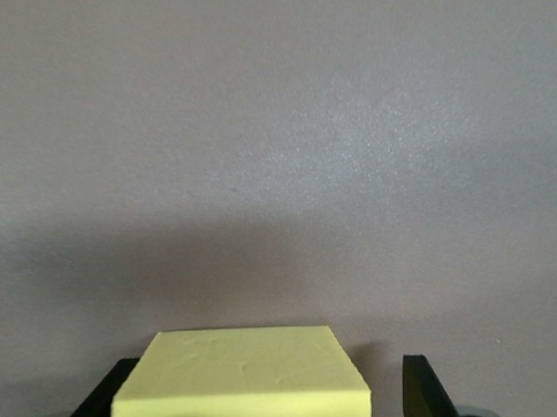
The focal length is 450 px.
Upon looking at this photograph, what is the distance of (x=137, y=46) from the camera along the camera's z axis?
0.161m

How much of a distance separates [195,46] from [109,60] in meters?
0.030

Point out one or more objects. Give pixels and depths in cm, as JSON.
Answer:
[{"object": "yellow foam cube", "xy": [241, 402], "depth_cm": 10.9}]

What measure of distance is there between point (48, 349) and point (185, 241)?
0.199 ft

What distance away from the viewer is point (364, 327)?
16.7 cm

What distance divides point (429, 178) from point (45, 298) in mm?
146

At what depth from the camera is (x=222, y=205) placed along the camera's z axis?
6.44 inches

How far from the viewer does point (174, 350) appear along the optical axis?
0.468ft

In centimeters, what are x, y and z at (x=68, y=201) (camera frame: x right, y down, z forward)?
(-7.4, -0.2, 16.0)

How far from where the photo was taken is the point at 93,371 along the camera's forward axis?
16.1 cm

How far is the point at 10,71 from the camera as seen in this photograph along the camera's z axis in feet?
0.521

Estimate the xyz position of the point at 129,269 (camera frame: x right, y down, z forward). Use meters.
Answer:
(-0.053, 0.022, 0.162)

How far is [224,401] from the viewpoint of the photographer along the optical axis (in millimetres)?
109

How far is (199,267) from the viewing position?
0.163m
